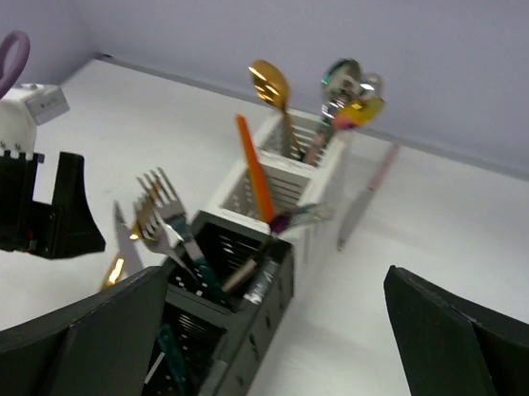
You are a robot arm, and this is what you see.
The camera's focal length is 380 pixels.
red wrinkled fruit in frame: false
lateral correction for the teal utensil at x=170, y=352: left by 9.2 cm
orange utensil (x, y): x=255, y=167
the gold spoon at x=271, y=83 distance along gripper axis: 35.3 cm
